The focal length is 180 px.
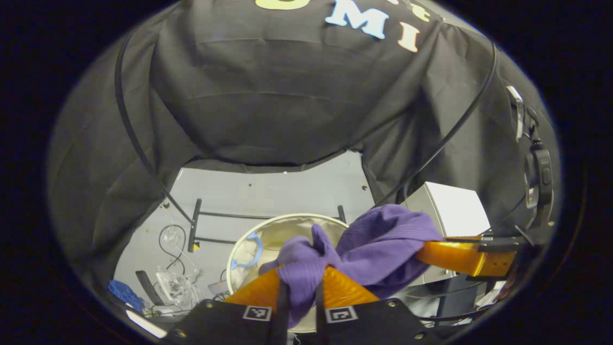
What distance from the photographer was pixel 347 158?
141.2 cm

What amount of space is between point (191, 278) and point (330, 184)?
1097 mm

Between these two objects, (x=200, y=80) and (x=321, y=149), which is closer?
(x=200, y=80)

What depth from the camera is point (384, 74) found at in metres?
0.701

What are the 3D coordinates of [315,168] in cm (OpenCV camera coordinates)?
(6.6, -3.4, 126.2)

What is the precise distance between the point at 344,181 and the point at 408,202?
2.061 feet

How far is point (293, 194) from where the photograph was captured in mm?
1069

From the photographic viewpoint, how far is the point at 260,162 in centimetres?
114.3

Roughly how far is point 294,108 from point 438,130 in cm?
92.5

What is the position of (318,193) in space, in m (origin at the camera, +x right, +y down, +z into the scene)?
(0.076, 0.157, 1.108)

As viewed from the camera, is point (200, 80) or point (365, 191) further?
point (365, 191)

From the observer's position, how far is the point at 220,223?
84.1cm

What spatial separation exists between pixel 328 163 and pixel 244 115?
2.454 feet

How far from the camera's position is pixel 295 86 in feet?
2.477

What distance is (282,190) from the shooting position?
1075 millimetres

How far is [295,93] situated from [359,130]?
48.1cm

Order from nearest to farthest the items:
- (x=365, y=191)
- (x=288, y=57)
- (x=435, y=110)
1. (x=288, y=57)
2. (x=435, y=110)
3. (x=365, y=191)

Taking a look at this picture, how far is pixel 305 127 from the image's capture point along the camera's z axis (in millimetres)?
964

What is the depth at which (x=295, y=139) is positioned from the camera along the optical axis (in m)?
1.025

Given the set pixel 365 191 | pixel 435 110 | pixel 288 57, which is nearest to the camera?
pixel 288 57

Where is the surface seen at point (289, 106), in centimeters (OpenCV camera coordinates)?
(-8.6, -39.5, 84.3)

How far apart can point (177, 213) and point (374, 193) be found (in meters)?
1.346
